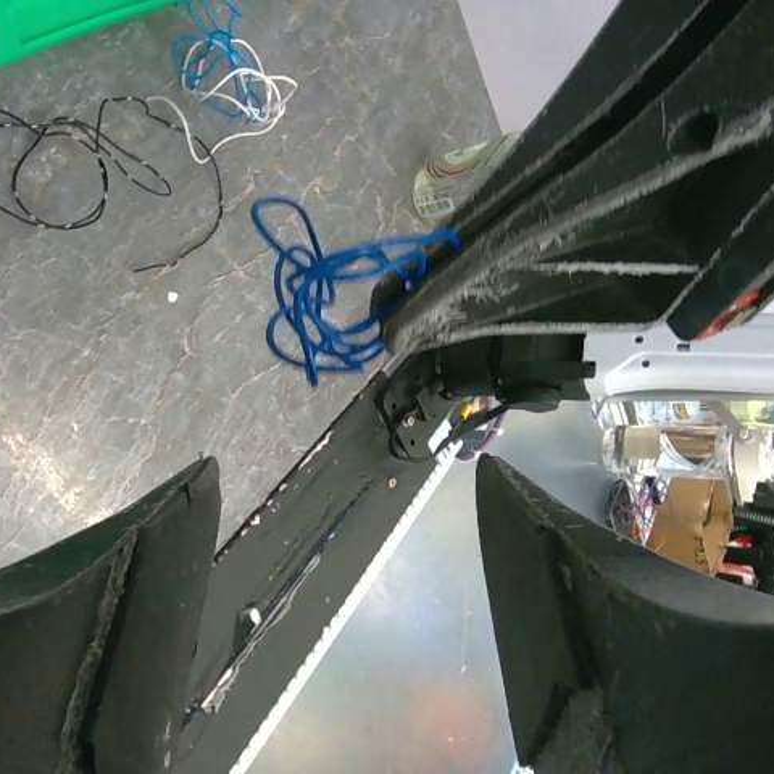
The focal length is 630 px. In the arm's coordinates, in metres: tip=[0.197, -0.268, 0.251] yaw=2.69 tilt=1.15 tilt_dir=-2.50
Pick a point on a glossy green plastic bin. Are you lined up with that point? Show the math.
Glossy green plastic bin: pixel (16, 28)
Where the gripper would land if it went straight down: (3, 456)
Gap right in the picture ≈ -0.018 m, after correcting for the viewing angle (in raw pixels, the point is right of the landing spot)
Gap up in the picture ≈ 0.197 m
Picture right, in the arm's axes = (cos(yaw), sin(yaw)) = (cos(2.69), sin(2.69)) = (-0.900, 0.436)
Picture up, in the arm's axes = (-sin(yaw), cos(yaw)) = (-0.436, -0.900)
Move = gap right * picture right + gap up * picture up = -0.018 * (-0.900, 0.436) + 0.197 * (-0.436, -0.900) = (-0.070, -0.185) m
Goal = tip + move = (0.197, -0.268) + (-0.070, -0.185) = (0.127, -0.453) m
Length of the move = sqrt((-0.070)^2 + (-0.185)^2) = 0.198 m
Lined up (within 0.02 m)? 0.198 >= 0.02, so no
